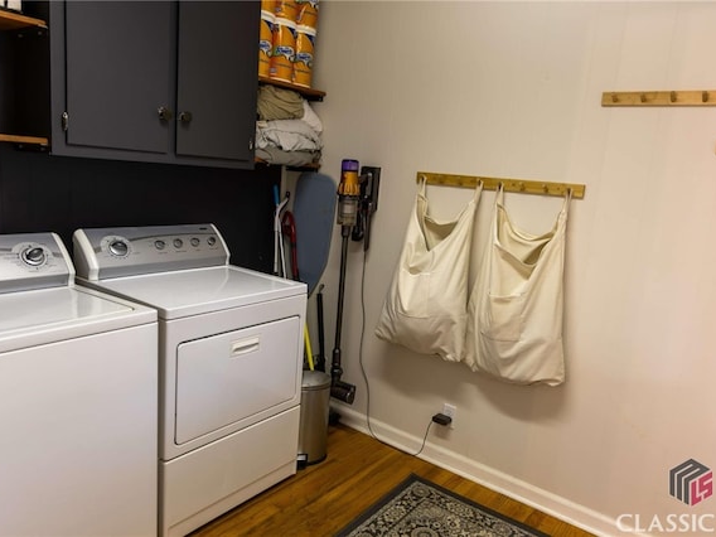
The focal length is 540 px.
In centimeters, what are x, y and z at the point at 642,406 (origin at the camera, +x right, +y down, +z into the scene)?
(109, 53, 206)

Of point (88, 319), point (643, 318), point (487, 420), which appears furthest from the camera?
point (487, 420)

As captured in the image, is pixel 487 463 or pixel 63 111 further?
pixel 487 463

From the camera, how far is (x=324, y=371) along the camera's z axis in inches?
118

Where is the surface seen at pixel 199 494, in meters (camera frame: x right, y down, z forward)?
(-0.59, 0.84, 2.04)

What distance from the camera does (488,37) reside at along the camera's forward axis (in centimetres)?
230

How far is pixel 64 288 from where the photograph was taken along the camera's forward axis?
1984 millimetres

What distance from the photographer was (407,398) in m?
2.72

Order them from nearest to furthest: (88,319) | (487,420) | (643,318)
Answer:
(88,319), (643,318), (487,420)

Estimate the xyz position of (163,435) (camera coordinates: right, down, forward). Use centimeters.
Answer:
(-67, 57, 188)

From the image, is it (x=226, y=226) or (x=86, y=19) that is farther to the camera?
(x=226, y=226)

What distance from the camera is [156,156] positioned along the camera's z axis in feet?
6.92

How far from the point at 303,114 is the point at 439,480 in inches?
73.7

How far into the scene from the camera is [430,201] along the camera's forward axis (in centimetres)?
253

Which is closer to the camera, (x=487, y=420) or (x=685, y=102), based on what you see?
(x=685, y=102)

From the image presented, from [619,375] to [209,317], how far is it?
1.57 m

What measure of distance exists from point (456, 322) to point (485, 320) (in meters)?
0.15

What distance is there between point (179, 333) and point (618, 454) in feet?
5.70

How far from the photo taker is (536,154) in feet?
7.25

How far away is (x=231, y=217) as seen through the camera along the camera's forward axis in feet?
9.07

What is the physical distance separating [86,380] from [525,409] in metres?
1.71

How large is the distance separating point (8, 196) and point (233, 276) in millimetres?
871

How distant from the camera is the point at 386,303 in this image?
8.32 feet
